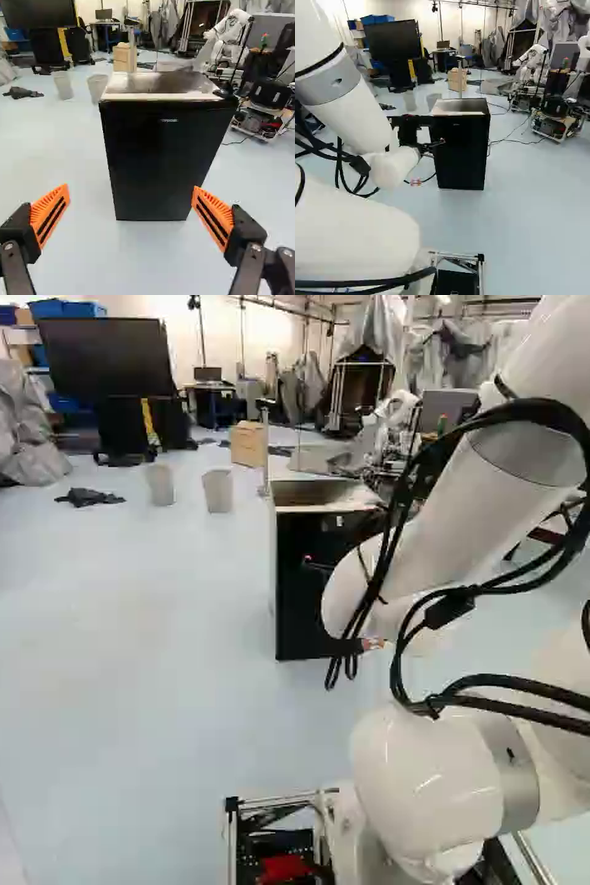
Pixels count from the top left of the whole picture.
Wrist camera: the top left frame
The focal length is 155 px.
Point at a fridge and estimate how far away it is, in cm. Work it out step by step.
Position in the image: (159, 161)
Opposite edges: (105, 149), (222, 139)
Span in the image = √((222 - 105)² + (149 - 139)²) = 117 px
Real span ≈ 45.8 cm
Depth = focal length · real span / span in the image = 155 · 45.8 / 117 = 60.7 cm
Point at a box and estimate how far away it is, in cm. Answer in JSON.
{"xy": [124, 58], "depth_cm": 338.5}
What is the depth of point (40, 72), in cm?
393.7
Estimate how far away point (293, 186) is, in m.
1.218
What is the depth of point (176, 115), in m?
0.525
